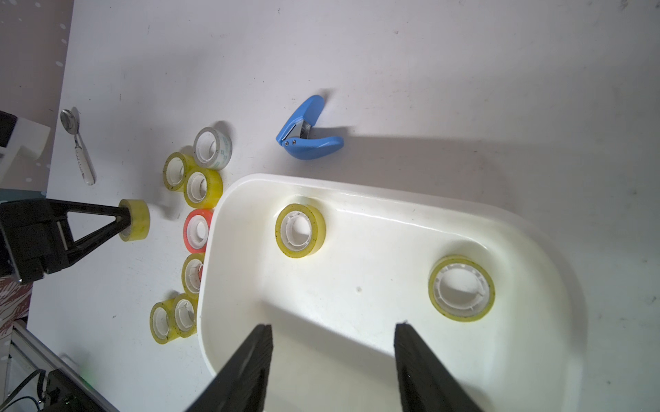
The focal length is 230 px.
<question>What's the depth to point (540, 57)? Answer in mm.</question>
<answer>It's 172 mm away.</answer>
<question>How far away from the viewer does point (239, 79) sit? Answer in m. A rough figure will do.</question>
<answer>The depth is 0.29 m.</answer>
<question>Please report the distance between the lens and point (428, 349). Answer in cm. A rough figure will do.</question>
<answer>The camera is 8 cm from point (428, 349).</answer>
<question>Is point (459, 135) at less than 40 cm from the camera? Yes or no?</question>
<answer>Yes</answer>
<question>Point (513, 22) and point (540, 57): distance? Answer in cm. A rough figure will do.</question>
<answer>3 cm or so.</answer>
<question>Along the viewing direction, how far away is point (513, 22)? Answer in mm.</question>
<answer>Close to 180 mm.</answer>
